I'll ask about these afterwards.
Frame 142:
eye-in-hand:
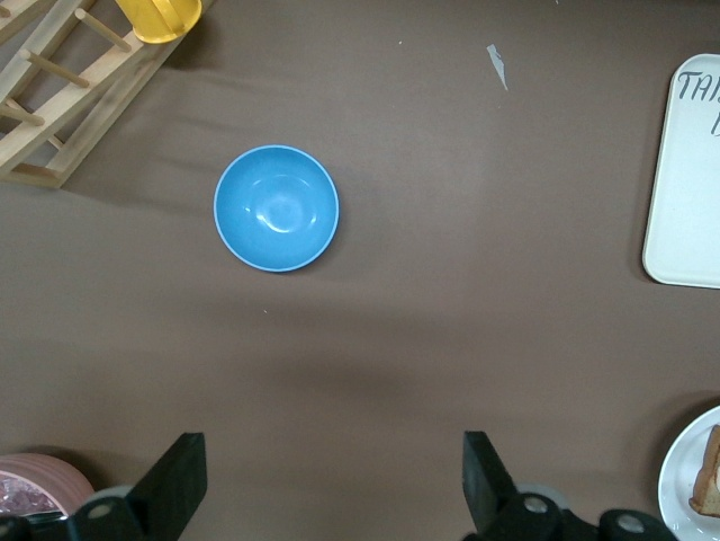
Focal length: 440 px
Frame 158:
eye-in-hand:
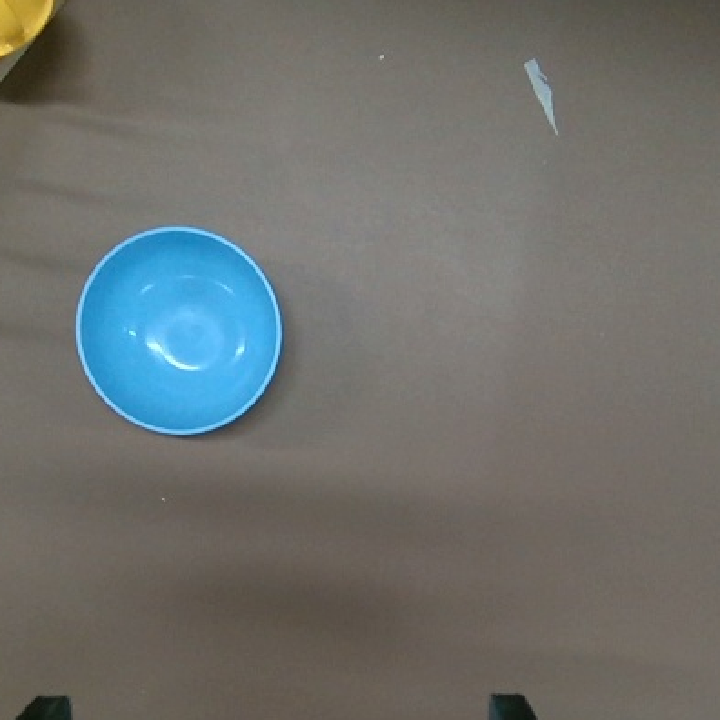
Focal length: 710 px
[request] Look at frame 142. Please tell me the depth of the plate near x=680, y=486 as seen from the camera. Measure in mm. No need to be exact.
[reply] Approximately 550 millimeters.
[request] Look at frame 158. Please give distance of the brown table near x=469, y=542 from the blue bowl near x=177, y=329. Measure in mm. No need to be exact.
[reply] About 265 millimeters, straight-line.
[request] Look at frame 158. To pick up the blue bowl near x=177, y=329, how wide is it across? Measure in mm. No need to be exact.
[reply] Just about 135 millimeters.
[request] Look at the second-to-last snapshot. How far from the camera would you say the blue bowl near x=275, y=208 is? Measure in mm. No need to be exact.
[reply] The blue bowl near x=275, y=208 sits about 503 millimeters away.
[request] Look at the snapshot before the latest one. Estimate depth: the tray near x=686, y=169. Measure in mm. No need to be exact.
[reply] Depth: 512 millimeters.
